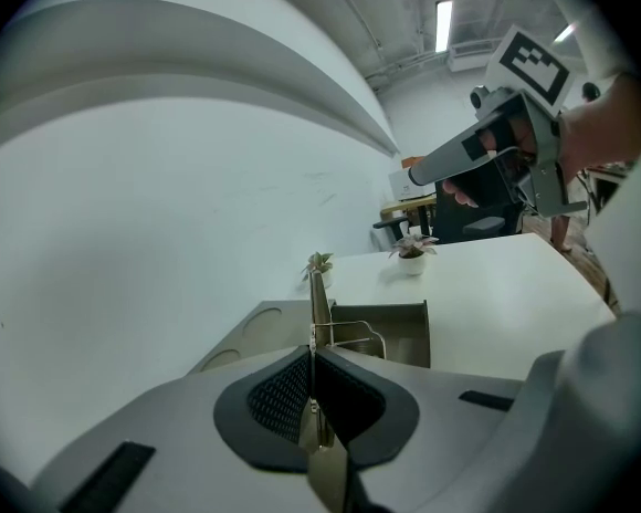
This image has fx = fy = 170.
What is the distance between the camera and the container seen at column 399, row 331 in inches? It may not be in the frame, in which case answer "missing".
roughly 8.3 in
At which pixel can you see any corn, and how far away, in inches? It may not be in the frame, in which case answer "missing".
missing
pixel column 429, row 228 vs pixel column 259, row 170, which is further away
pixel column 429, row 228
